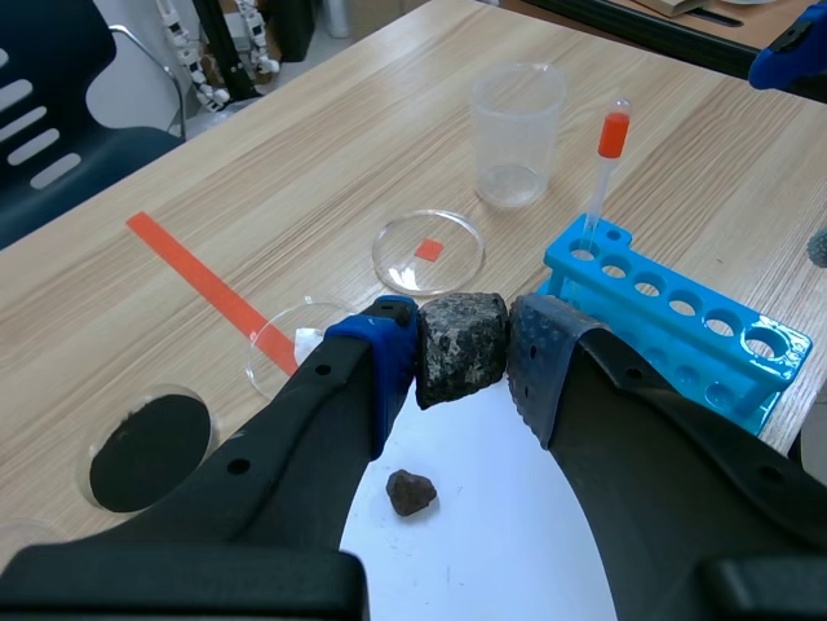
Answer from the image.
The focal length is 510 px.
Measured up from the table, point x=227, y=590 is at 26.2 centimeters.
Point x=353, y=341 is 21.9 centimeters above the table.
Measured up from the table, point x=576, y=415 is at 20.8 centimeters.
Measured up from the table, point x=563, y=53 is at 0.0 centimeters.
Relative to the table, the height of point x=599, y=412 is 21.7 centimeters.
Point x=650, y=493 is 22.2 centimeters above the table.
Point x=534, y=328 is 20.8 centimeters above the table.
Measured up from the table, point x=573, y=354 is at 21.7 centimeters.
